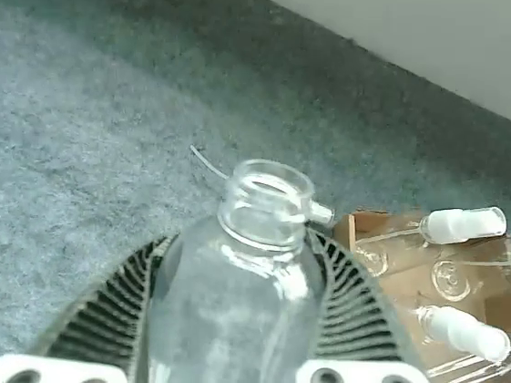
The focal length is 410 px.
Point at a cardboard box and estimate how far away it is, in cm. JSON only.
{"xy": [409, 286], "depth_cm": 37.1}
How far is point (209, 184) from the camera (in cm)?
38.1
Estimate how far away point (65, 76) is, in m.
0.399
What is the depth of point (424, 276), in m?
0.377
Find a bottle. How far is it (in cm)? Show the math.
Pixel: (245, 266)
Endpoints: (158, 271), (321, 271)
Apparent size = 321 - 158 = 163 px
True size ≈ 4.4 cm
Distance from the camera = focal length × true size / apparent size = 410 × 4.4 / 163 = 11.1 cm
